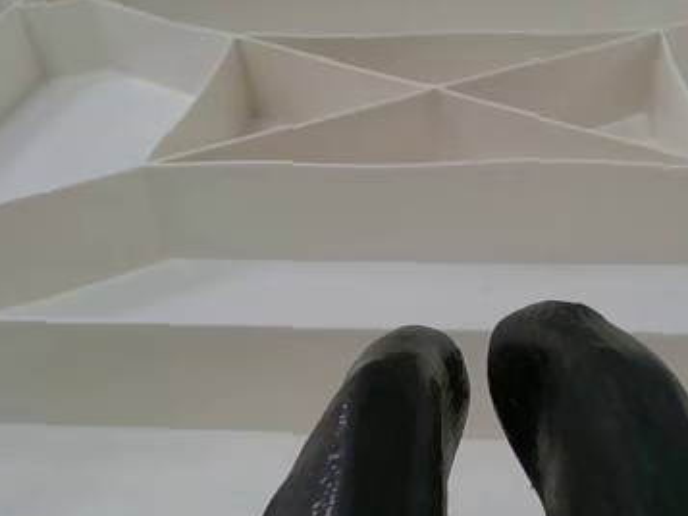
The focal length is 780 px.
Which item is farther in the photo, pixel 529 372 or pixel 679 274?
pixel 679 274

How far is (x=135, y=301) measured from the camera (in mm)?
181

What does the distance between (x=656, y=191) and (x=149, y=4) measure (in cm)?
20.2

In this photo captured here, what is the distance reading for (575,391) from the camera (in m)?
0.072

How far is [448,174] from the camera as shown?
0.173 metres

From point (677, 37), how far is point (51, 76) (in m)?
0.215

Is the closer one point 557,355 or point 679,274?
point 557,355

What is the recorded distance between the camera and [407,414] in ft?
0.231

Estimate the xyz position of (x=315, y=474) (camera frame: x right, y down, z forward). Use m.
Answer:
(-0.002, 0.019, 0.068)

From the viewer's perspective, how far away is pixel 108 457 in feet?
0.481

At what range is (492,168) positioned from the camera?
0.172 metres

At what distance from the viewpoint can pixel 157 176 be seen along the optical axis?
193 millimetres

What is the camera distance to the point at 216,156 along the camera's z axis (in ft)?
0.653

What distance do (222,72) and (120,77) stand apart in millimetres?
68

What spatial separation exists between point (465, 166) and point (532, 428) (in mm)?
101

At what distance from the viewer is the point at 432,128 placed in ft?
0.688

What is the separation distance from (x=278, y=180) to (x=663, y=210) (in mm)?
89

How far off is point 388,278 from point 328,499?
0.121m

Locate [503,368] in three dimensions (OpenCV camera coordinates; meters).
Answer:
(0.020, 0.014, 0.094)

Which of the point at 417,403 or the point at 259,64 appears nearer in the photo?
the point at 417,403

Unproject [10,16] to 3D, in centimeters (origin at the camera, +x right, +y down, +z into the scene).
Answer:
(-11.3, -8.3, 27.8)
